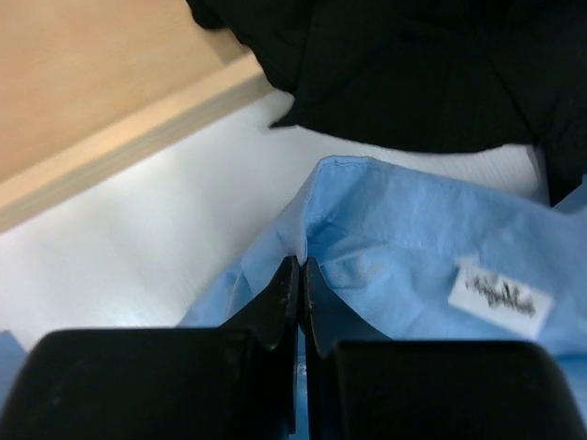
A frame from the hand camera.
the spot at (x=197, y=284) observed depth (cm) ... 30.7
depth at the spot at (x=145, y=168) (cm) ... 30.7
camera-nearest of the spot at (x=15, y=200) and the spot at (x=446, y=390) ... spot at (x=446, y=390)
depth to the spot at (x=572, y=19) (cm) ... 32.1
distance from camera to the spot at (x=34, y=92) (cm) ... 29.8
range to the spot at (x=416, y=84) (cm) ... 30.7
